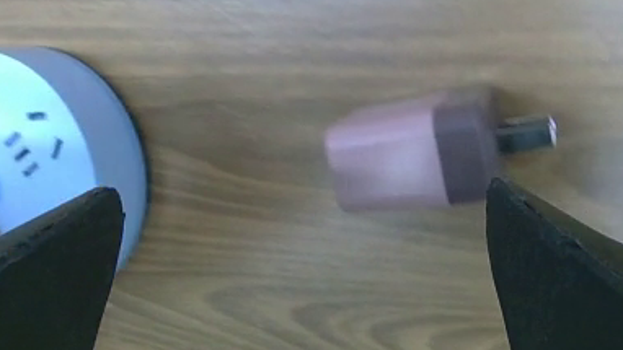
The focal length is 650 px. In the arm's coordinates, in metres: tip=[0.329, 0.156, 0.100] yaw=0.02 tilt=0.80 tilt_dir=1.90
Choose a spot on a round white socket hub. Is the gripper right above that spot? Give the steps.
Round white socket hub: pixel (36, 132)
Going straight down, the gripper lands at: (340, 172)
Offset right in the image ≈ -0.111 m
Offset up in the image ≈ 0.006 m
Image right, in the arm's axes = (cos(yaw), sin(yaw)) = (cos(0.02), sin(0.02)) = (1.000, 0.020)
Image up, in the arm's axes = (-sin(yaw), cos(yaw)) = (-0.020, 1.000)
Move = offset right * image right + offset up * image up = -0.111 * (1.000, 0.020) + 0.006 * (-0.020, 1.000) = (-0.111, 0.004) m
Target = tip + move = (0.329, 0.156) + (-0.111, 0.004) = (0.218, 0.160) m
Length of the move = sqrt((-0.111)^2 + 0.004^2) = 0.111 m
Lined up (within 0.02 m)? 0.111 >= 0.02, so no
